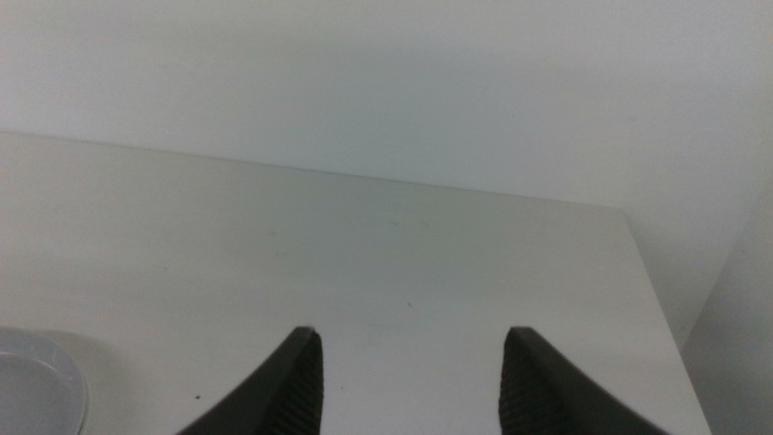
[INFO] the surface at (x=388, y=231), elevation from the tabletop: 0.0 inches
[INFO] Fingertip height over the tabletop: 9.8 inches
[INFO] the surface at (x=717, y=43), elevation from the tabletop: 7.5 inches
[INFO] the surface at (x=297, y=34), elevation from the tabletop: 6.0 inches
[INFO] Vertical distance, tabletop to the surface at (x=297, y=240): 0.0 inches
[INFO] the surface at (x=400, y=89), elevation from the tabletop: 4.2 inches
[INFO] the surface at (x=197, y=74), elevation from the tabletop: 3.7 inches
